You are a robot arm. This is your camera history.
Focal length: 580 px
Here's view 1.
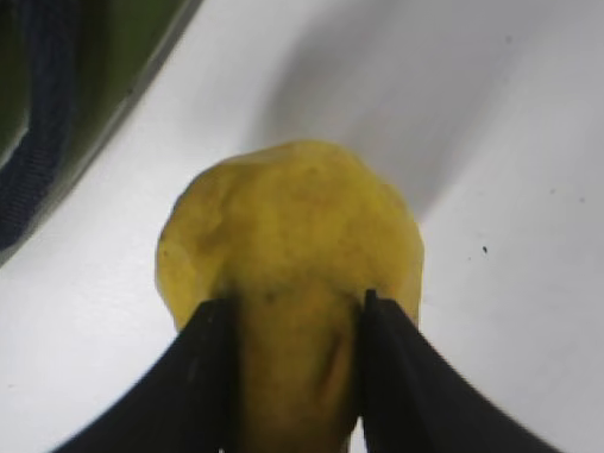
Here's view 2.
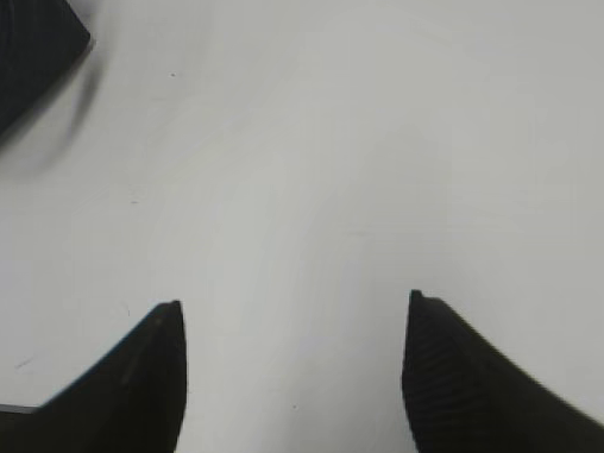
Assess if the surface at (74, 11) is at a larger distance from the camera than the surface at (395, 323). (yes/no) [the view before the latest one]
yes
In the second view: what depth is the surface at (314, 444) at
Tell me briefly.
Roughly 30.8 cm.
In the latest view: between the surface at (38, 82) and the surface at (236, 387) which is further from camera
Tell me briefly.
That's the surface at (38, 82).
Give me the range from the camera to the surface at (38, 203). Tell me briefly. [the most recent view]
The camera is 39.6 cm from the surface at (38, 203).
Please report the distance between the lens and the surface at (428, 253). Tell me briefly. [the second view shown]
That's 37.0 cm.
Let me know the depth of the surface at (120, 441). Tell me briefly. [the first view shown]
7.2 cm.
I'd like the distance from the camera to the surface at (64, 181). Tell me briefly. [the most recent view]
The surface at (64, 181) sits about 40.7 cm away.
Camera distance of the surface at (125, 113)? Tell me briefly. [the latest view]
44.5 cm, roughly.
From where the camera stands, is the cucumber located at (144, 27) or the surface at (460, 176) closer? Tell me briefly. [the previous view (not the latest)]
It's the cucumber located at (144, 27).
